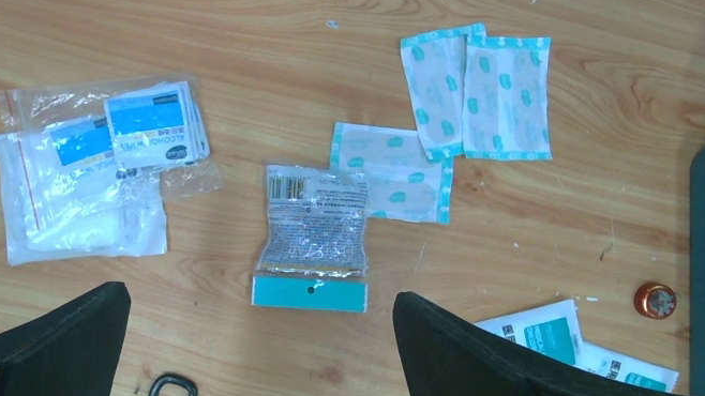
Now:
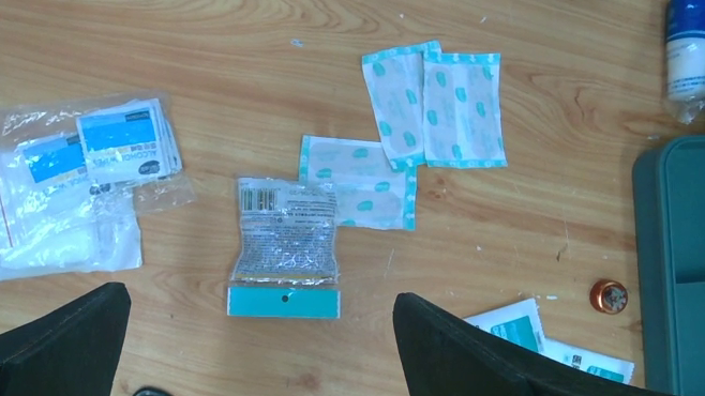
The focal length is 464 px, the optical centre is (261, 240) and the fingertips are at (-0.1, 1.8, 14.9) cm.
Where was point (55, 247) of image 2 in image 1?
[81, 231]
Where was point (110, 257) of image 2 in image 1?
[136, 242]
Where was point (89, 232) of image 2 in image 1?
[115, 217]
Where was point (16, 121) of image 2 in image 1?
[44, 103]
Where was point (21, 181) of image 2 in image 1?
[49, 164]
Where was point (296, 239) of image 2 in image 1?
[325, 230]
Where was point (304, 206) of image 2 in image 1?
[334, 195]
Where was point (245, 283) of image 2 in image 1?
[271, 272]
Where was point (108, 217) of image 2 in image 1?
[134, 202]
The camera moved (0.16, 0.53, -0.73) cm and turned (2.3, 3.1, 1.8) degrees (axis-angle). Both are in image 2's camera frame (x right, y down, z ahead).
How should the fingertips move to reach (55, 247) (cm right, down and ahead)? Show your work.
In image 1: (81, 231)
Lens distortion: small
With the camera's turn undone = (81, 231) rotated by (-2.3, -3.1, -1.8) degrees = (52, 256)
Disparity in y = 256 - 247 = 9 px, too small to triangulate
Depth by eye ≈ 30.6 cm
Right of the camera = (x - centre x) × depth / focal length = (55 - 261) × 30.6 / 464 = -13.6 cm
Down from the camera = (y - centre y) × depth / focal length = (247 - 240) × 30.6 / 464 = 0.5 cm
From the fingertips = (right, down, depth) - fingertips = (-13.6, 0.5, 30.6) - (-0.1, 1.8, 14.9) = (-13.5, -1.3, 15.7) cm
Would closing now pinch that exact spot? no
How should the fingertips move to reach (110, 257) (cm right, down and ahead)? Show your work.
In image 1: (136, 242)
Lens distortion: small
With the camera's turn undone = (136, 242) rotated by (-2.3, -3.1, -1.8) degrees = (109, 265)
Disparity in y = 265 - 257 = 8 px, too small to triangulate
Depth by eye ≈ 31.6 cm
Right of the camera = (x - centre x) × depth / focal length = (110 - 261) × 31.6 / 464 = -10.3 cm
Down from the camera = (y - centre y) × depth / focal length = (257 - 240) × 31.6 / 464 = 1.2 cm
From the fingertips = (right, down, depth) - fingertips = (-10.3, 1.2, 31.6) - (-0.1, 1.8, 14.9) = (-10.2, -0.6, 16.7) cm
Would closing now pinch that exact spot? no
